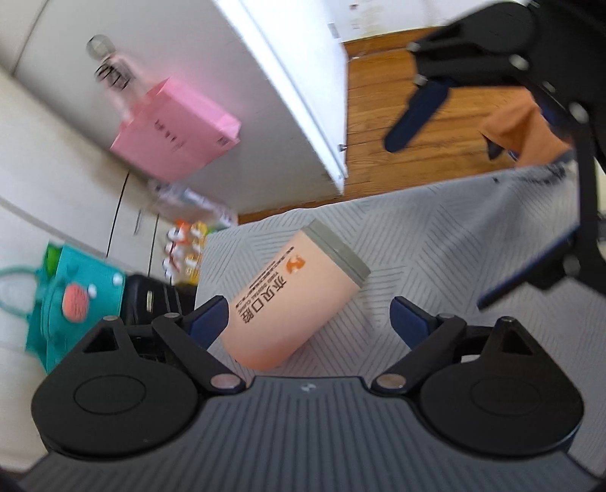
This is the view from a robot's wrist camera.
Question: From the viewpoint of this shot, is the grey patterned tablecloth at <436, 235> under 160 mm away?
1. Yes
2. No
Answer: 2

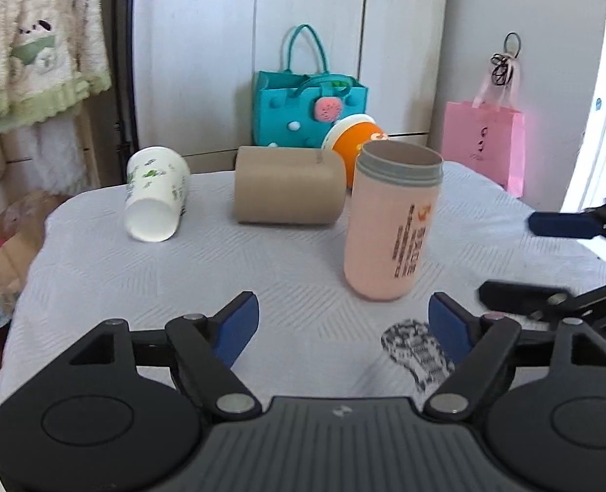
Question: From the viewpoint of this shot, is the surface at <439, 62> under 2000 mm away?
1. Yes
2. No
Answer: 1

